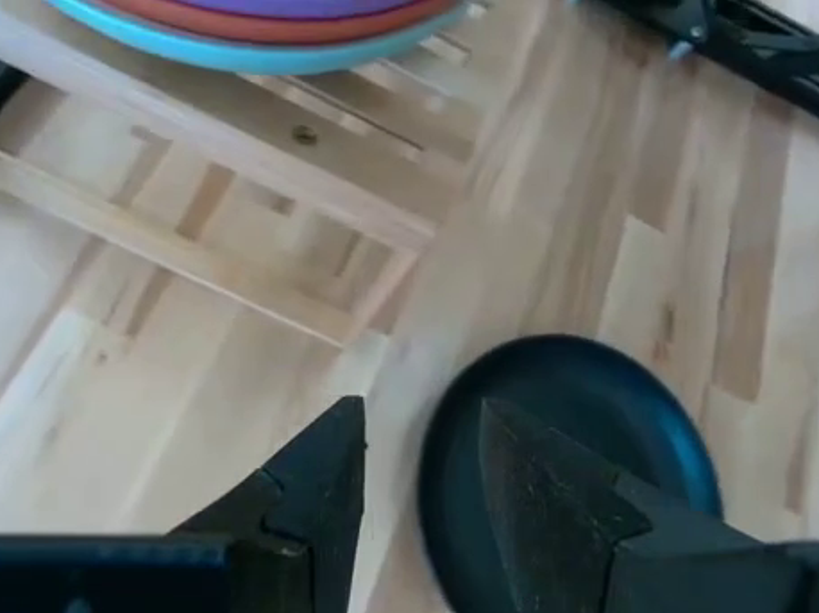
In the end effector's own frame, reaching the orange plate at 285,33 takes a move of 36 mm left, 77 mm up and 83 mm forward.
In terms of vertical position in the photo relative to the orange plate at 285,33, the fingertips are further down.
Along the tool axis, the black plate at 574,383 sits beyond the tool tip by 243 mm.
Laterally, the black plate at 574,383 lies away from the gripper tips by 117 mm right.
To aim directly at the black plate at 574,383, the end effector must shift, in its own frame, down.
